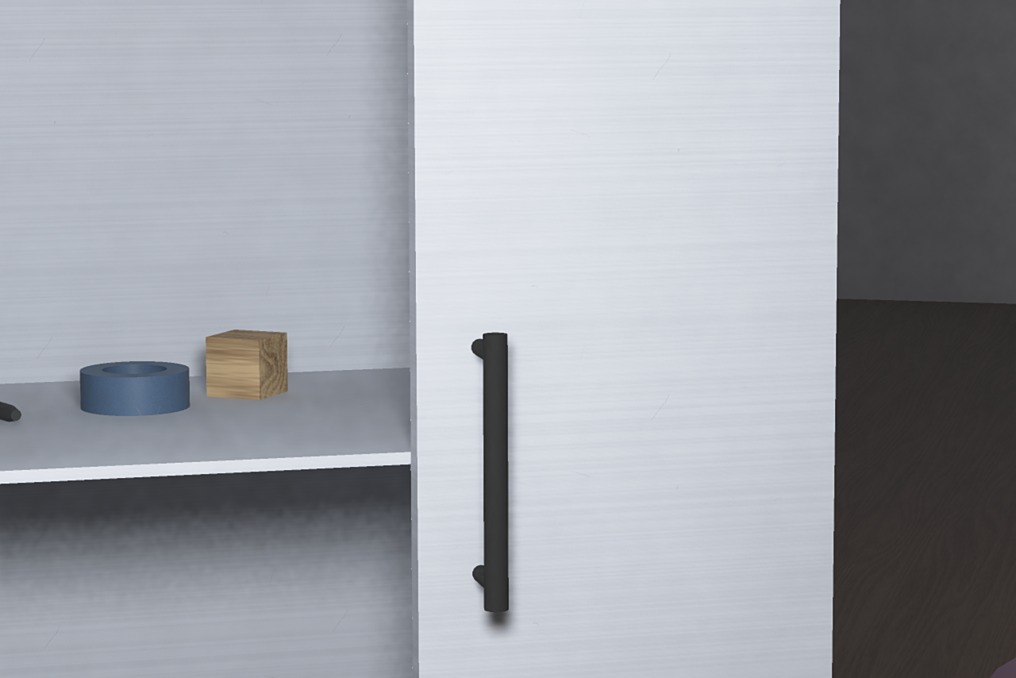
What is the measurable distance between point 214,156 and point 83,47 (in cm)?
8.9

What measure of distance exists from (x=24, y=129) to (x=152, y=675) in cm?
29.9

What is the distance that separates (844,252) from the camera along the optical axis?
427.2 cm

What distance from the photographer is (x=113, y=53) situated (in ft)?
5.114

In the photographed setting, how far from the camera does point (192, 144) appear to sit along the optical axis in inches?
62.01

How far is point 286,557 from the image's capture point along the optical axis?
1.617m

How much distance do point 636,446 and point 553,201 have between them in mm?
120

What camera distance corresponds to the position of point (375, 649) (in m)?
1.636

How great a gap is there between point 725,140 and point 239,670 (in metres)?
0.443

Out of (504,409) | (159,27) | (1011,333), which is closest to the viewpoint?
(504,409)

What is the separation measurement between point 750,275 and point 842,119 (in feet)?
9.535

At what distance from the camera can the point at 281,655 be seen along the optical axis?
1.624 m

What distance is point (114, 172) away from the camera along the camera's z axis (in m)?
1.567

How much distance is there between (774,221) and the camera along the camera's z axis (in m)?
1.376

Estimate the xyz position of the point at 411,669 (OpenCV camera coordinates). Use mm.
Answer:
(-53, 181, 1643)

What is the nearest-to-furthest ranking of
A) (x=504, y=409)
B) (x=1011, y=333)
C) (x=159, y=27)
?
(x=504, y=409) → (x=159, y=27) → (x=1011, y=333)

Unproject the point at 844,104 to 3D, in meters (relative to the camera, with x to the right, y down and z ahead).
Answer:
(0.476, -0.331, 4.243)

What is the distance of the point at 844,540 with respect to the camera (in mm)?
2635

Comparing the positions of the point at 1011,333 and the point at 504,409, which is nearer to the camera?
the point at 504,409

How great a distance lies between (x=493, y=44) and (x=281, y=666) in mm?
440

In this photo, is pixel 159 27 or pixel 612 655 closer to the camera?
pixel 612 655

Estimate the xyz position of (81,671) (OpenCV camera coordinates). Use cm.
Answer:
(-22.7, 17.7, 159.9)
